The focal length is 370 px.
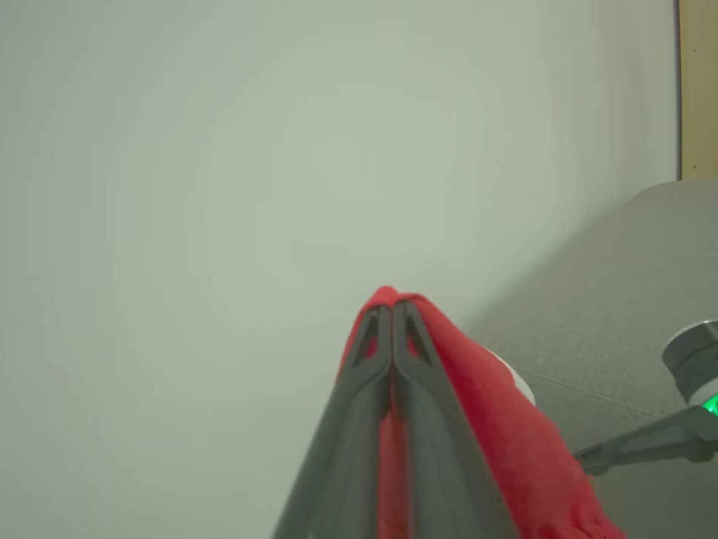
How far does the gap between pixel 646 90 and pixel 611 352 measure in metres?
1.23

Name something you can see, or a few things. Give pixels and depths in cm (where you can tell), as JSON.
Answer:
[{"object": "seat", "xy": [704, 248], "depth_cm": 61.0}, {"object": "red cloth", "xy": [502, 433]}]

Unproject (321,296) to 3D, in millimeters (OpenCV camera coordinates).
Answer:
(-59, 44, 610)

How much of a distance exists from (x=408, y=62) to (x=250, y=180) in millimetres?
344

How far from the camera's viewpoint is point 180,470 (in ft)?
1.74

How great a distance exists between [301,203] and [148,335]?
0.865 ft

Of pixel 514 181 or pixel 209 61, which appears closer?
pixel 209 61

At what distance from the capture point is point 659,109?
4.085 feet

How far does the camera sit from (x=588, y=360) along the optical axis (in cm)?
49.2

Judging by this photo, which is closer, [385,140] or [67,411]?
[67,411]

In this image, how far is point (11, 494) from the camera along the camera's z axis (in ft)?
1.41

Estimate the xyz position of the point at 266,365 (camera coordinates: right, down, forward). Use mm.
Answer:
(-139, 146, 579)

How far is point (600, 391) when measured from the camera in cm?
45.8

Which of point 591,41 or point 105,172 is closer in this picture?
point 105,172

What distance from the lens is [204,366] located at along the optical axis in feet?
1.73

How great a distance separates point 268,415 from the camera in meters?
0.59

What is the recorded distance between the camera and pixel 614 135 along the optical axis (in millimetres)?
1085

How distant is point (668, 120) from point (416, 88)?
1.33 metres
